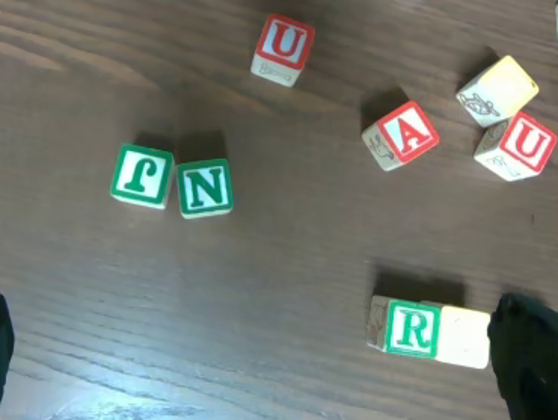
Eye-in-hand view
Q1. With x growing to the right, is centre_x minus the green-edged cube at pixel column 401, row 322's x greater than zero?
A1. no

Q2. If you covered the half of the photo that doesn't show the green-faced cube at pixel column 144, row 165, which half would stay visible, right or left?
A2. left

Q3. Seen from the wrist camera, should the robot steer its gripper left or right to approach the green-edged cube at pixel column 401, row 322?
A3. right

Q4. Which one, the green-faced cube at pixel column 144, row 165 or the yellow-topped cube at pixel column 499, row 92, is not the rightmost of the two?
A4. the green-faced cube

